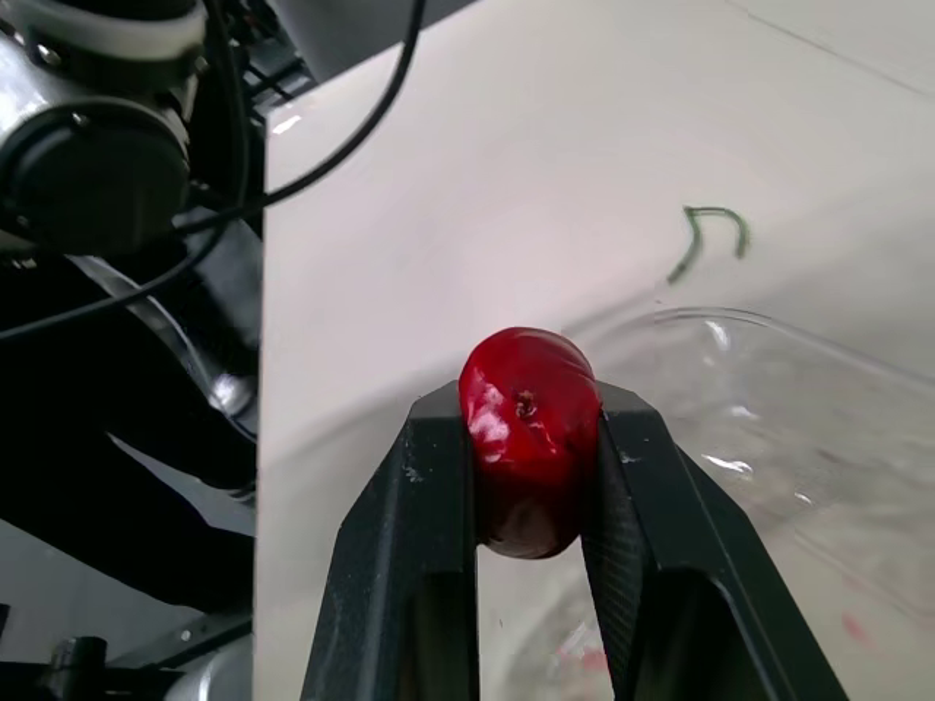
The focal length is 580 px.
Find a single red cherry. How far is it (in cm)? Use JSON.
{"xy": [526, 434], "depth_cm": 7.2}
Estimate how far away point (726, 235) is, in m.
0.27
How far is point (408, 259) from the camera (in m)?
0.35
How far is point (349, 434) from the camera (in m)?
0.28
